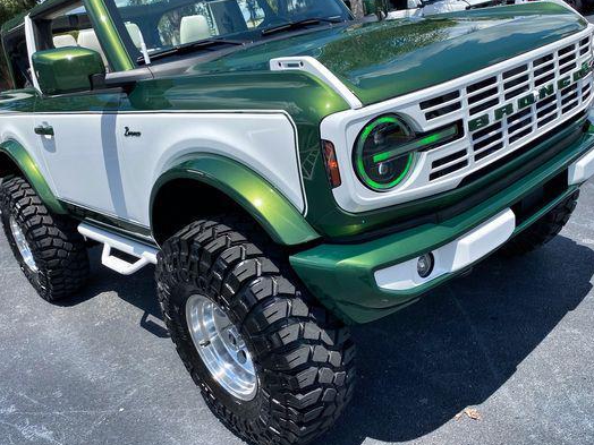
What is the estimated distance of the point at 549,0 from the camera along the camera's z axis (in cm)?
309

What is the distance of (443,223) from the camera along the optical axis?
209 centimetres

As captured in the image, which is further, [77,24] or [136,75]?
[77,24]

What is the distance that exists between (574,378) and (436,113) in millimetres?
1438

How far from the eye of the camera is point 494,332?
3.05 meters

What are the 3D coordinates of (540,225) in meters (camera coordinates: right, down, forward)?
(1.45, 0.02, 3.47)

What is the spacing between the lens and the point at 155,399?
3.02m

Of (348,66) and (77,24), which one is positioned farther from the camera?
(77,24)

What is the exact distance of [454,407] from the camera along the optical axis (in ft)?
8.50

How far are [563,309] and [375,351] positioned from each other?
104 centimetres

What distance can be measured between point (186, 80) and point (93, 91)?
798 millimetres

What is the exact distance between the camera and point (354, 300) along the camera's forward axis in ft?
6.49

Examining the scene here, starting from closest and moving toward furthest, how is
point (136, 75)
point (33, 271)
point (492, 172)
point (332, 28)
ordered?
point (492, 172) → point (136, 75) → point (332, 28) → point (33, 271)

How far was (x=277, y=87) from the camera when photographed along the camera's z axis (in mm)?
2013

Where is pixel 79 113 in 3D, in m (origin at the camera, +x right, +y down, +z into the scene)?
(-1.15, -0.58, 3.12)

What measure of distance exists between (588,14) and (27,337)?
18.0m

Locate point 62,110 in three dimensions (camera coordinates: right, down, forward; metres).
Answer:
(-1.31, -0.63, 3.31)

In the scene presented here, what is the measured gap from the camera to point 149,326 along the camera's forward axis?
380 cm

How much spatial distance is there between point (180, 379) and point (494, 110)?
210cm

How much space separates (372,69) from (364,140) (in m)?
0.31

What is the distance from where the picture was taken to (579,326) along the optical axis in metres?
2.95

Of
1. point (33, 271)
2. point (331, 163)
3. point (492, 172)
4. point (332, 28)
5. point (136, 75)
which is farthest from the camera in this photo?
point (33, 271)

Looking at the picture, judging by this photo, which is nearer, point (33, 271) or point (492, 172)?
point (492, 172)
